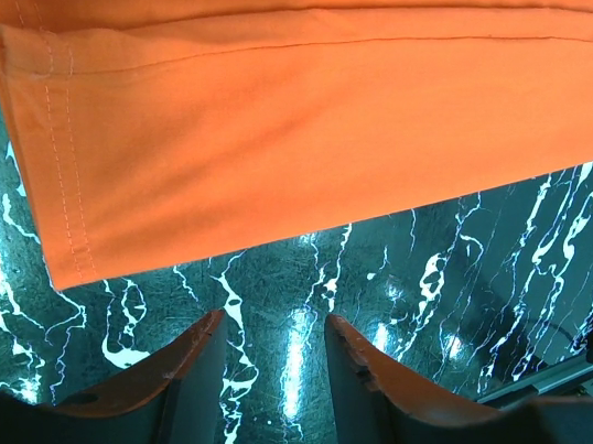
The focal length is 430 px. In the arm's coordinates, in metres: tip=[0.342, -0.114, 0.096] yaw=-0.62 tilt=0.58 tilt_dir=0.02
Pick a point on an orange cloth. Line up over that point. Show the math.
Orange cloth: at (184, 128)
Going straight down, the gripper lands at: (203, 232)
Gap right in the image ≈ -0.005 m
Gap up in the image ≈ 0.050 m
Image right, in the arm's axes = (cos(yaw), sin(yaw)) = (cos(-0.62), sin(-0.62)) = (0.814, -0.581)
Image up, in the arm's axes = (-sin(yaw), cos(yaw)) = (0.581, 0.814)
Move = gap right × image right + gap up × image up = -0.005 × (0.814, -0.581) + 0.050 × (0.581, 0.814) = (0.025, 0.044) m
Goal = tip + move = (0.342, -0.114) + (0.025, 0.044) = (0.367, -0.070) m
Length of the move = √(0.025² + 0.044²) = 0.051 m
Lined up to begin with (within 0.02 m)? 0.051 ≥ 0.02, so no
